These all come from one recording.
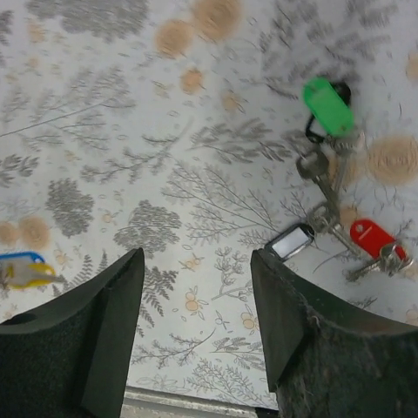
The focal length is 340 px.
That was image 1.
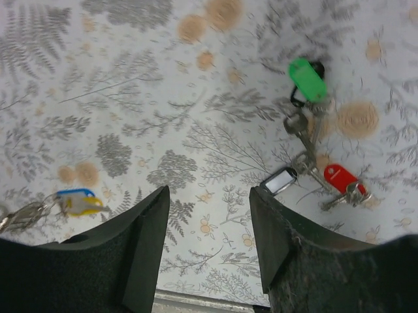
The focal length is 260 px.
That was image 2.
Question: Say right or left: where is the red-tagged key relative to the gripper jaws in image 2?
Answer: right

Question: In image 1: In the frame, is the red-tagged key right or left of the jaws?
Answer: right

